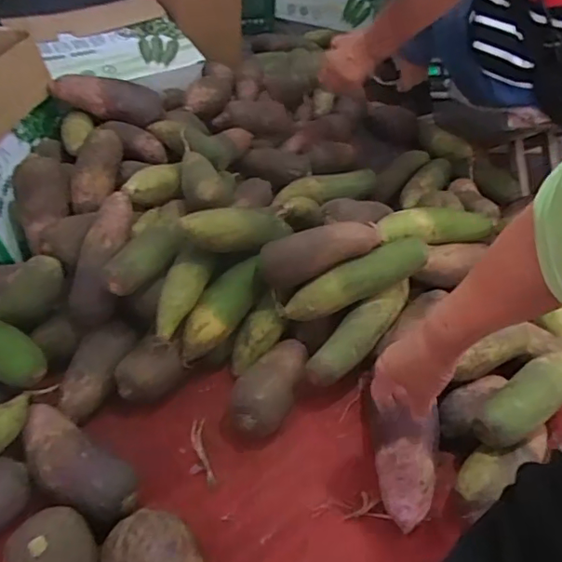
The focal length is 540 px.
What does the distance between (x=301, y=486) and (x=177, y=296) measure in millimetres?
280

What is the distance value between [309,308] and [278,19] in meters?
1.413

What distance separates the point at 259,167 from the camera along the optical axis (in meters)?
1.036

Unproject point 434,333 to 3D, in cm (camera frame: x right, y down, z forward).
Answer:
(13.1, 4.5, 46.0)

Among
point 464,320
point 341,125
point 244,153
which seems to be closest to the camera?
point 464,320

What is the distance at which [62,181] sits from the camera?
837 millimetres

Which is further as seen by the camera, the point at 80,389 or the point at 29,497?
the point at 80,389

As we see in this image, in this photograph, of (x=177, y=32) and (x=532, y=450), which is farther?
(x=177, y=32)

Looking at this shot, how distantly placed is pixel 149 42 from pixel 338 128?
48.1cm

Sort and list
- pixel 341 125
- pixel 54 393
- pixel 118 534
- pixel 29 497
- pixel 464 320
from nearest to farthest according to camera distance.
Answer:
pixel 464 320 < pixel 118 534 < pixel 29 497 < pixel 54 393 < pixel 341 125

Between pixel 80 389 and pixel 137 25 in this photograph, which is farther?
pixel 137 25

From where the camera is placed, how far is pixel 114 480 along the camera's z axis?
57.5 centimetres

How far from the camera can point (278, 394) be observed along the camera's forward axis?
666 mm

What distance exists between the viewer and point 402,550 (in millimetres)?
593

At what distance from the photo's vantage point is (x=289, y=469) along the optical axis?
658 mm

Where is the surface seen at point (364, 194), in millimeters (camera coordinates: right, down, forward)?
(157, -164, 1019)

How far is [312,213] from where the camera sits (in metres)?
0.836

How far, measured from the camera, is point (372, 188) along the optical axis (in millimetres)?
1026

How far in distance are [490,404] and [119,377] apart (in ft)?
1.473

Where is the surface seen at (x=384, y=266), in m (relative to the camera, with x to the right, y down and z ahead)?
(0.136, -0.019, 0.708)

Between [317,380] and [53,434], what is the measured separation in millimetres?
314

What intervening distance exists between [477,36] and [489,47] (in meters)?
0.027

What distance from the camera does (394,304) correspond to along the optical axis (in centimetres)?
75.3
